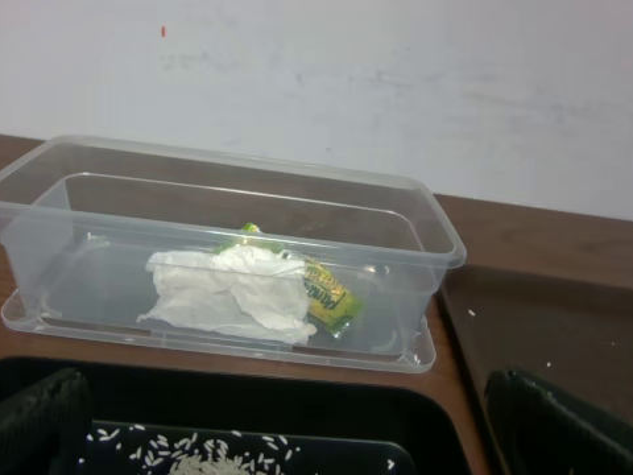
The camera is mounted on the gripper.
the brown tray @ (609,341) lateral offset from jaws (inches): 11 to the right
the black tray @ (352,426) horizontal side vs hand: right
forward gap from fingertips along the gripper's axis to the brown tray @ (609,341) (inches): 9
the black tray @ (352,426) along-axis offset from fingertips (inches): 5
